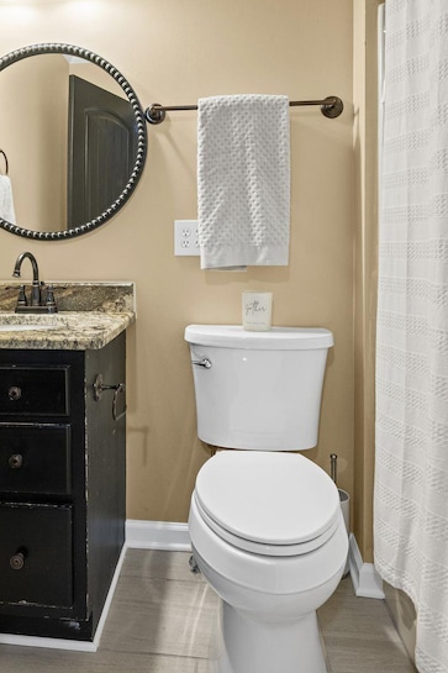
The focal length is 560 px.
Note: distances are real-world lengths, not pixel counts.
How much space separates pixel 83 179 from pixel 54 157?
13 centimetres

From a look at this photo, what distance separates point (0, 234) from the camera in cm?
194

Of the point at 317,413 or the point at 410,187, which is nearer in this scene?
the point at 410,187

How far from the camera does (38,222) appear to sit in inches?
75.0

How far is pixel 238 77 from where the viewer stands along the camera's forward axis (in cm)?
183

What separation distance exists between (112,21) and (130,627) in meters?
1.93

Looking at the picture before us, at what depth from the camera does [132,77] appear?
6.01ft

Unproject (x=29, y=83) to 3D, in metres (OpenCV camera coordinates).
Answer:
(-0.70, -0.91, 1.82)

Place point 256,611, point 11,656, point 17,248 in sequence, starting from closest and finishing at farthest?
point 256,611
point 11,656
point 17,248

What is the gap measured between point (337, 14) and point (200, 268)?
99cm

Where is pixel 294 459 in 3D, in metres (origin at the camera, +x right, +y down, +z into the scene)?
(0.18, 0.32, 1.63)

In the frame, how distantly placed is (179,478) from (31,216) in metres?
1.07

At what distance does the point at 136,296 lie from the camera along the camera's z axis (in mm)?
1963

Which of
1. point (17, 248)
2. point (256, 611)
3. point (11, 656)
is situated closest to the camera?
point (256, 611)

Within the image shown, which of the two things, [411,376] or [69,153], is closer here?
[411,376]

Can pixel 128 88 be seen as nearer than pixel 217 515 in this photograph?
No

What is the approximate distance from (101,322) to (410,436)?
0.88 metres

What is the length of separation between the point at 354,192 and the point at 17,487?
1384mm

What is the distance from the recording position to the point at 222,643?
1520 mm

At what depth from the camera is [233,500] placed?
138 cm

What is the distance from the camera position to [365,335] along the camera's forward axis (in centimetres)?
181

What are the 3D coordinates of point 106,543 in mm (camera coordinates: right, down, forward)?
(-356, 598, 1746)

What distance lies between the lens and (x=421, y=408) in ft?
4.41
